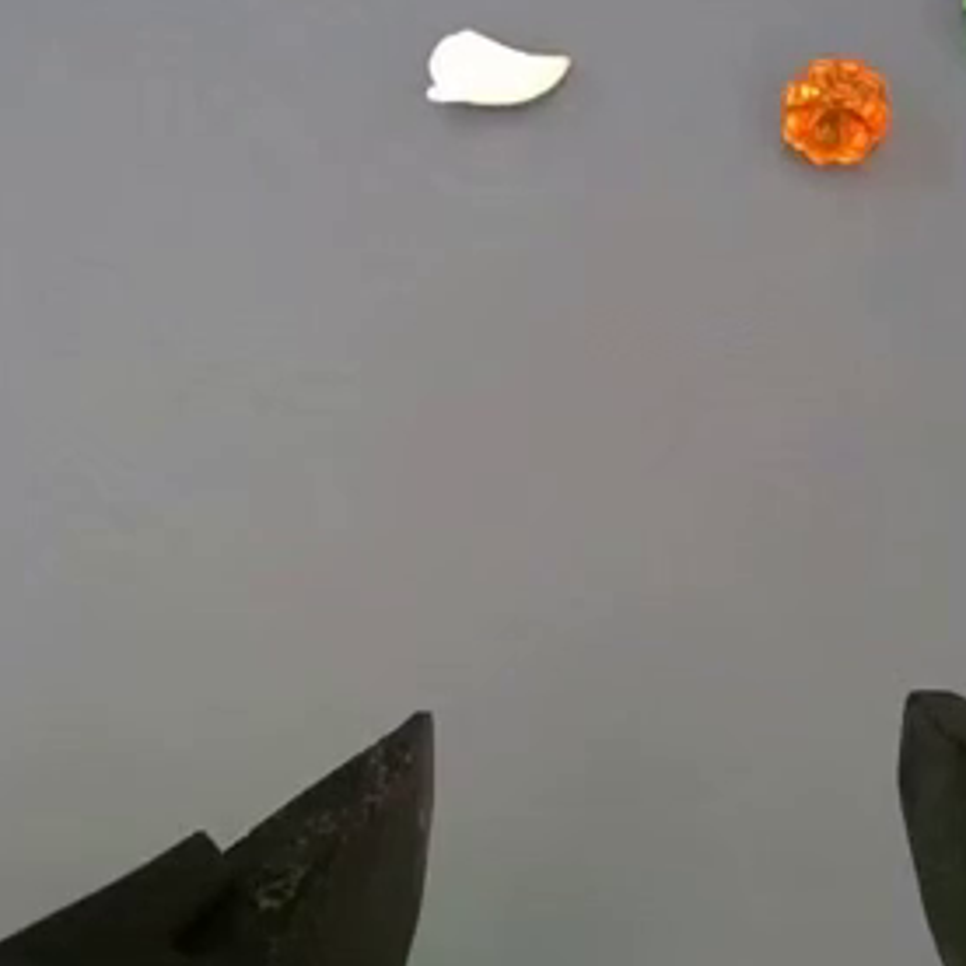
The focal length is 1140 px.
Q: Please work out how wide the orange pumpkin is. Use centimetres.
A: 2.3 cm.
